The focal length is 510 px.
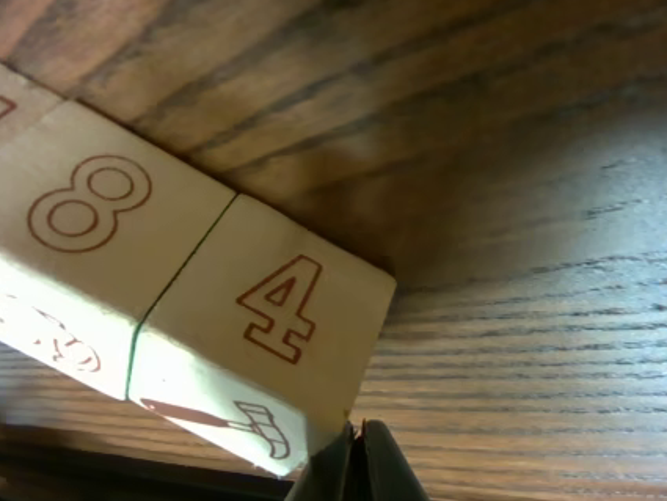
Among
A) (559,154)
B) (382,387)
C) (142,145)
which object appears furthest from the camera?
(382,387)

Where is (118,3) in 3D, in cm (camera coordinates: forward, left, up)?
(7.0, 2.9, 3.3)

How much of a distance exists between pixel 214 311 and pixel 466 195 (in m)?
0.040

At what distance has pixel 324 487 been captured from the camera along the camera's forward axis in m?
0.066

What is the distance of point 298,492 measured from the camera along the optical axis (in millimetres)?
65

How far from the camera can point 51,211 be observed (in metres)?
0.075

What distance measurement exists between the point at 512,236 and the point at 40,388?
8.04 inches

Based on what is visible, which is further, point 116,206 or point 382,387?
point 382,387

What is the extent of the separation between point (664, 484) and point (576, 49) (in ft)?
0.324

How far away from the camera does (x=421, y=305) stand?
0.091 m

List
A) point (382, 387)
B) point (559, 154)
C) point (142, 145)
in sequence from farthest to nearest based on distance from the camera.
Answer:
point (382, 387)
point (142, 145)
point (559, 154)

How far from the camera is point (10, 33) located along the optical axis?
0.080 m

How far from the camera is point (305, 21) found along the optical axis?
0.062m

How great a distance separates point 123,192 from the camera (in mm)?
79

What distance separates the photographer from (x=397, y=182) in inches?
2.92

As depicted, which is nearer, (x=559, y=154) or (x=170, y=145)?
(x=559, y=154)

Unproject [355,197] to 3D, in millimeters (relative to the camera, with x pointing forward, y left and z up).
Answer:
(79, -4, 8)

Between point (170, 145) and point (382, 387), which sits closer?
point (170, 145)

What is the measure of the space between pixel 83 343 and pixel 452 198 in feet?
0.194

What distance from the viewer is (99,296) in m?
0.070

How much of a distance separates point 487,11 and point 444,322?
55mm

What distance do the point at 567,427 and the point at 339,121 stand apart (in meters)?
0.079

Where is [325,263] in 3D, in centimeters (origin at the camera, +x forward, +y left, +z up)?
(8.3, 0.1, -0.2)
